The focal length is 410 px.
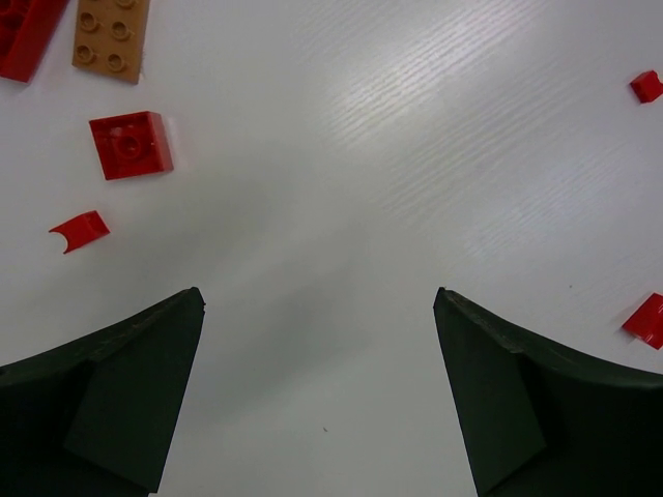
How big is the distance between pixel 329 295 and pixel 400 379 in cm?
8.0

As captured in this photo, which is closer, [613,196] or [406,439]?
[613,196]

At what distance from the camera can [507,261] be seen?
0.265 meters

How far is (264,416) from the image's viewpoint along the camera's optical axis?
0.281 meters

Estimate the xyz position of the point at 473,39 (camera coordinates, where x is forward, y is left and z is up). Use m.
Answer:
(0.232, -0.080, 0.120)

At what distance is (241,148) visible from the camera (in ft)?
0.779

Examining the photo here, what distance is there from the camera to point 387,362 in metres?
0.277

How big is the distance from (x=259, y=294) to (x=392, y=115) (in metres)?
0.137

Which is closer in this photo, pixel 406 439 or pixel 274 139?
pixel 274 139

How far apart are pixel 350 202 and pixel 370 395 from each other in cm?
13.5

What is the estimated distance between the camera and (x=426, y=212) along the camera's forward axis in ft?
0.833

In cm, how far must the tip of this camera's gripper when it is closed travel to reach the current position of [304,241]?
10.7

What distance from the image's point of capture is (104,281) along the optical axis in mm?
251

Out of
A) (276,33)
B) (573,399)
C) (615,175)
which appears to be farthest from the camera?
(615,175)

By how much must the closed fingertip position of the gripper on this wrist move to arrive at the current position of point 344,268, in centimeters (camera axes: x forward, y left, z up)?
(11.0, -1.2, 0.6)

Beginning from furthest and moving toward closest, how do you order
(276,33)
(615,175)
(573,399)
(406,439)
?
(406,439)
(615,175)
(276,33)
(573,399)

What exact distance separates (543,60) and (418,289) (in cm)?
15.6

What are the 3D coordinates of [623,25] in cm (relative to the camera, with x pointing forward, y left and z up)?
(23.5, -16.8, 13.1)

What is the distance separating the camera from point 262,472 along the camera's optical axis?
11.50 inches

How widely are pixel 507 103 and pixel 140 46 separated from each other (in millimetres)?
211

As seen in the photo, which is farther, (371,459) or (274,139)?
(371,459)

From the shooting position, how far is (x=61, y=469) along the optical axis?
0.074 m

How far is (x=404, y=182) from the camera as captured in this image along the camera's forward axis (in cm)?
24.9

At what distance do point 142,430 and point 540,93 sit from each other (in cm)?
26.1

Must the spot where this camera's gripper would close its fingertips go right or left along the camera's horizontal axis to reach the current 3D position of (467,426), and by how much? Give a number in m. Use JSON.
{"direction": "right", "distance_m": 0.045}

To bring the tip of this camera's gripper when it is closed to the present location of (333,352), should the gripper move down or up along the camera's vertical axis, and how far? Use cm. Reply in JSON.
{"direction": "down", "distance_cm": 5.1}

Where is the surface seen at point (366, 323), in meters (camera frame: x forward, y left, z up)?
(0.269, -0.020, -0.049)
